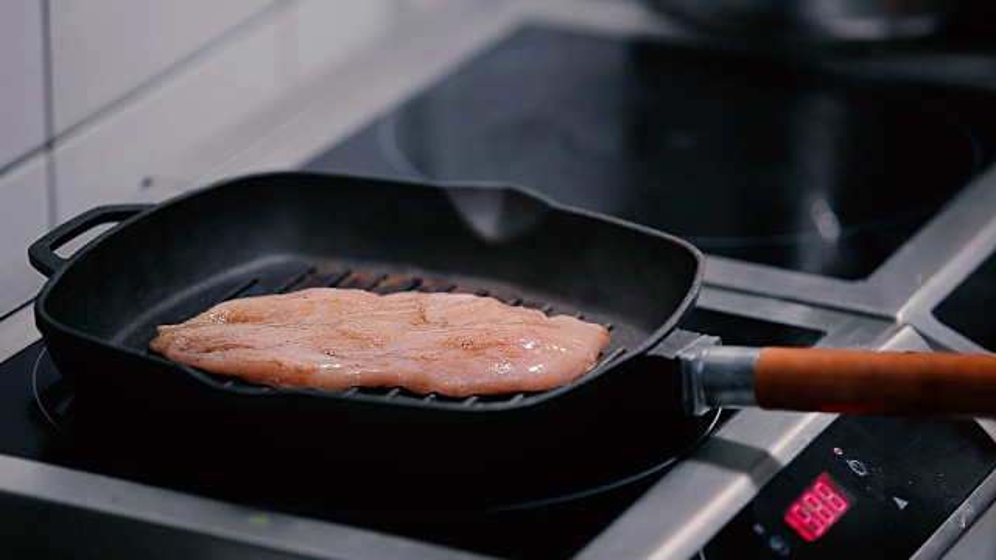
<question>Can u tell how long the raw chicken breast at (386, 341) is
[cm] Leave out the unit.</question>
<answer>18.2</answer>
<question>Find the true width of the pan handle ferrule at (718, 377). [cm] Leave out the unit.</question>
<answer>2.3</answer>
<question>Let me know the depth of the digital timer display at (817, 507). [cm] Leave out the unit.</question>
<answer>93.8</answer>
